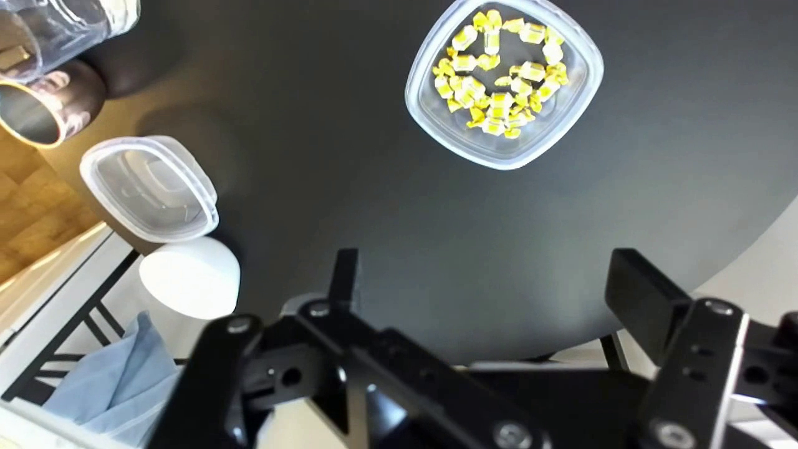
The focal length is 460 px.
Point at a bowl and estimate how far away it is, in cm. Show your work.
Pixel: (504, 159)
Endpoints: (431, 29), (572, 126)
Apparent size = sqrt((572 - 431)^2 + (126 - 29)^2) = 171 px
True size: about 18.5 cm
Depth = focal length * true size / apparent size = 460 * 18.5 / 171 = 49.8 cm
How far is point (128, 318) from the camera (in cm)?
141.4
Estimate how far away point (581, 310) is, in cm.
71.0
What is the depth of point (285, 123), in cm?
59.4
